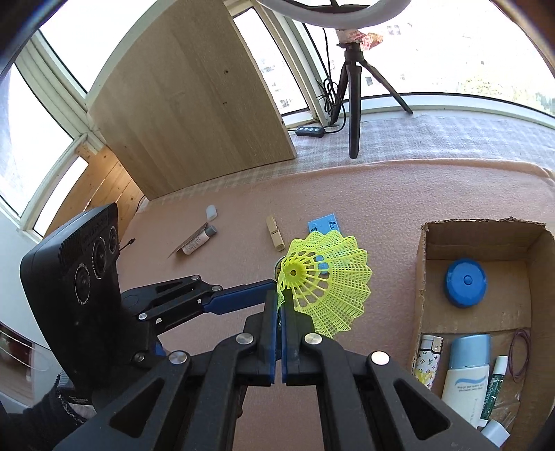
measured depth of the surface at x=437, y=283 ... 168mm.
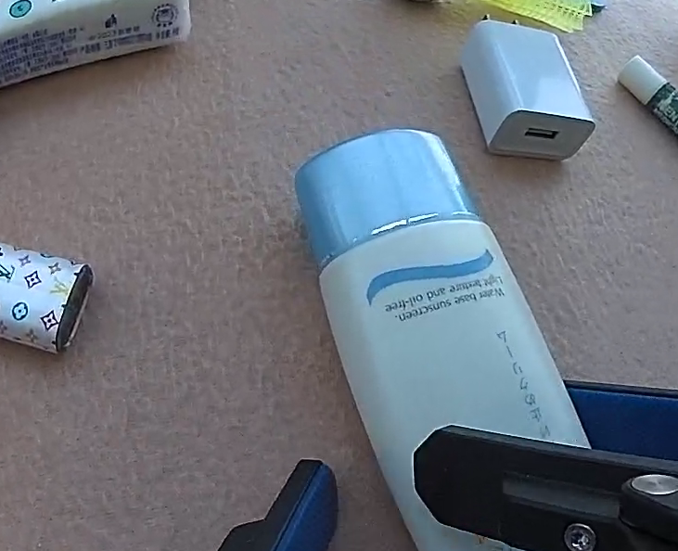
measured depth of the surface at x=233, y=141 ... 165mm.
